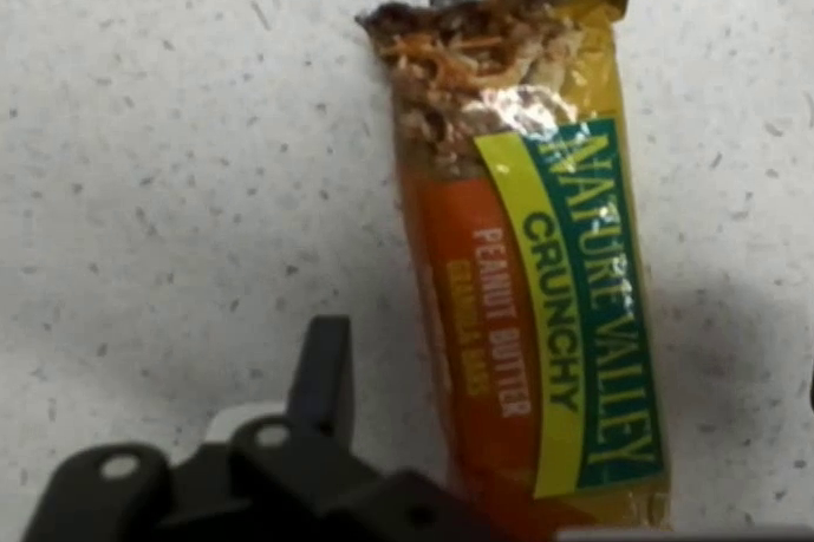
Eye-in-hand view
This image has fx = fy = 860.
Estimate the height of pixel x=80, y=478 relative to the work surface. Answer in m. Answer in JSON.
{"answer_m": 0.083}
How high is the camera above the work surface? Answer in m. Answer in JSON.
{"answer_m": 0.178}
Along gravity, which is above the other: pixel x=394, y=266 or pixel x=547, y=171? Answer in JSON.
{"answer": "pixel x=547, y=171"}
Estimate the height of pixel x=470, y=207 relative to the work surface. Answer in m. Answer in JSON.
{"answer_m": 0.026}
